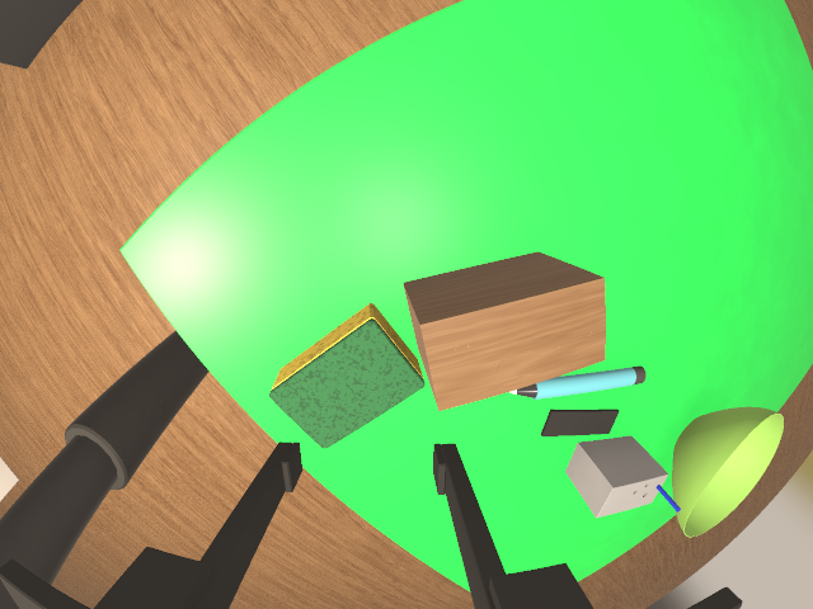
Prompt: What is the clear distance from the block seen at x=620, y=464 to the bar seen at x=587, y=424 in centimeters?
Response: about 1.0cm

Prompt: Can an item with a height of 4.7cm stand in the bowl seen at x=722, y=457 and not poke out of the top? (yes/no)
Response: yes

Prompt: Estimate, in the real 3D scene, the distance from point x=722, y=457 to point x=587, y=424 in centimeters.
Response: about 16.3cm

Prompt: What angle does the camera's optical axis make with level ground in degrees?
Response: about 72 degrees

